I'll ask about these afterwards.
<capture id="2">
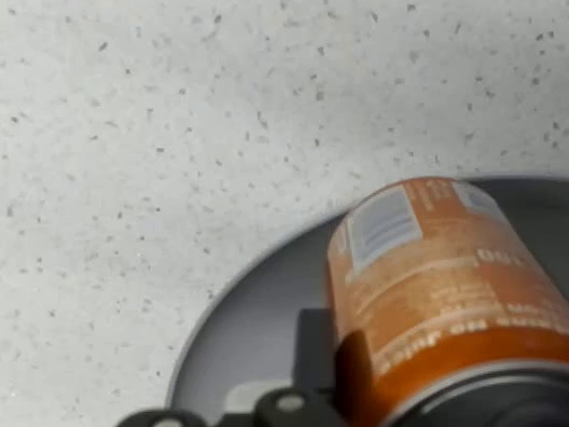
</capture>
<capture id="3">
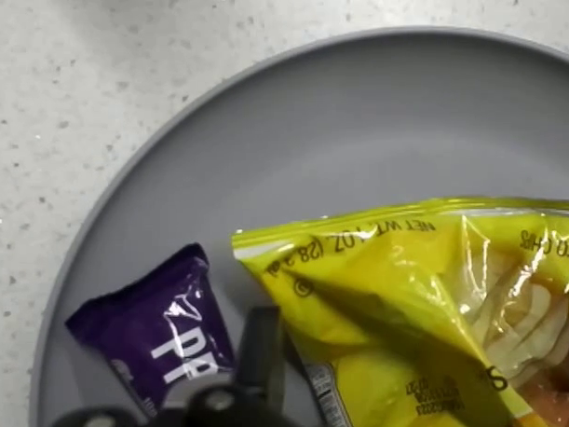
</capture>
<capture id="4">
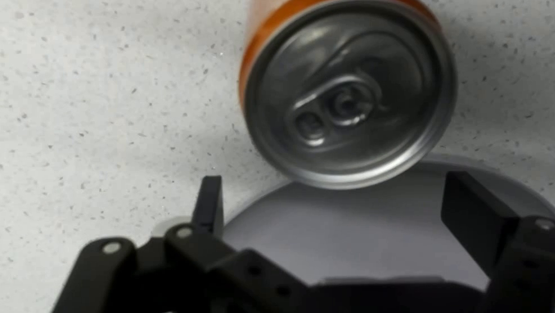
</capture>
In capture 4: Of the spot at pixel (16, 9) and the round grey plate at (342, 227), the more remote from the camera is the round grey plate at (342, 227).
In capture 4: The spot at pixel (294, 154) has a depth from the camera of 11.5 cm.
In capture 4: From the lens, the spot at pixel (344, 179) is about 12.0 cm away.
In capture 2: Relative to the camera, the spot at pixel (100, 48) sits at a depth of 26.9 cm.
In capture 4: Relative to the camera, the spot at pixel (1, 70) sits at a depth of 20.4 cm.
